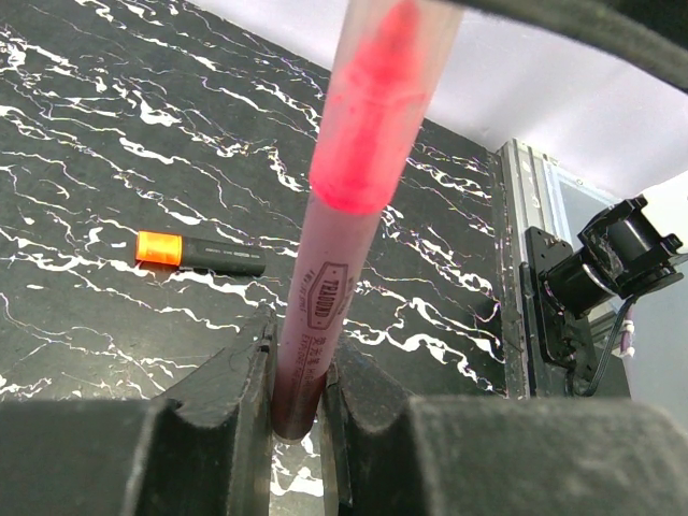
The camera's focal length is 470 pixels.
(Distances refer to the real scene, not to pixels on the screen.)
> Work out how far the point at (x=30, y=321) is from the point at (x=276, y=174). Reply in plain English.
Somewhere around 0.270 m.
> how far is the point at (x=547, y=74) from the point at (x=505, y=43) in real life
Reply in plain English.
Looks like 0.078 m.
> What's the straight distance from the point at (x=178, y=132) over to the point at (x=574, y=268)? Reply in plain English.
Around 0.442 m, point to point.
